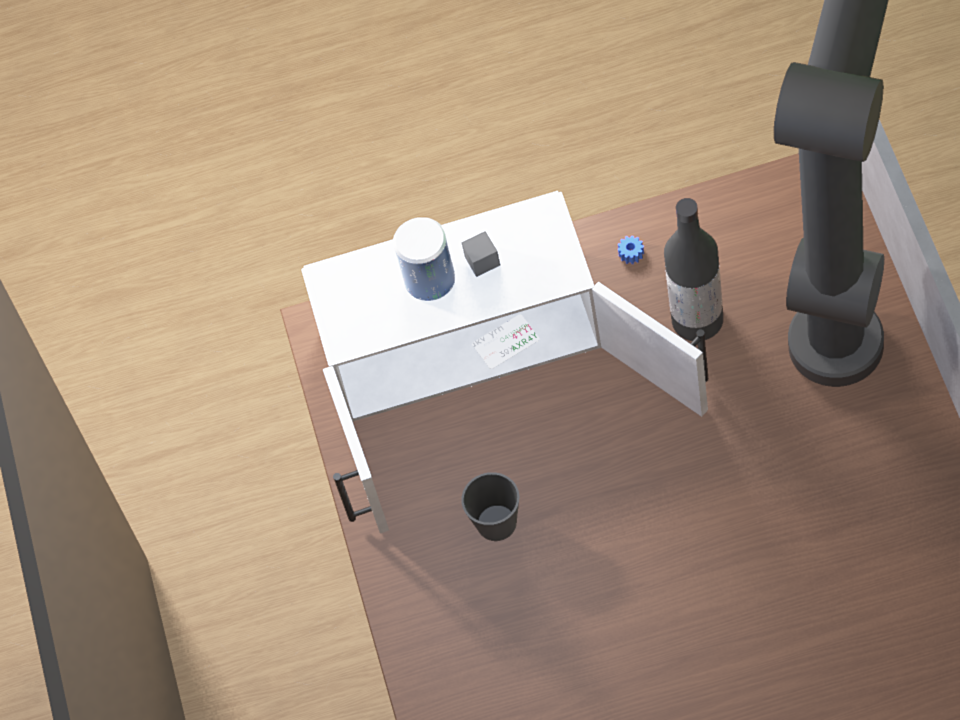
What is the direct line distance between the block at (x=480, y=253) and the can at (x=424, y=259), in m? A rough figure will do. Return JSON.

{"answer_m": 0.1}

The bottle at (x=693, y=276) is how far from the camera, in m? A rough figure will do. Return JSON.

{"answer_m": 3.7}

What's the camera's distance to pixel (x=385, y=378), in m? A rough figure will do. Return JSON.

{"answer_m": 3.9}

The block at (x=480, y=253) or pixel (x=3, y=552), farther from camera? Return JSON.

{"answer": "pixel (x=3, y=552)"}

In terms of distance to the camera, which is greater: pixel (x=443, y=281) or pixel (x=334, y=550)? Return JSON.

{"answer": "pixel (x=334, y=550)"}

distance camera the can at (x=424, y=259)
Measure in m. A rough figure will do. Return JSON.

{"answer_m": 3.7}

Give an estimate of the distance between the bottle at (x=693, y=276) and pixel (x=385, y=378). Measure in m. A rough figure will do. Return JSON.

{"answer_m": 0.5}

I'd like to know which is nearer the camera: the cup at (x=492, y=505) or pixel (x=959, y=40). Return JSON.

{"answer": "cup at (x=492, y=505)"}

